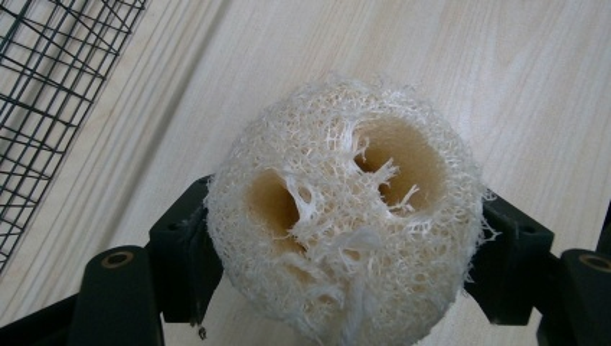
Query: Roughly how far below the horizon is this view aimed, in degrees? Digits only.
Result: 83
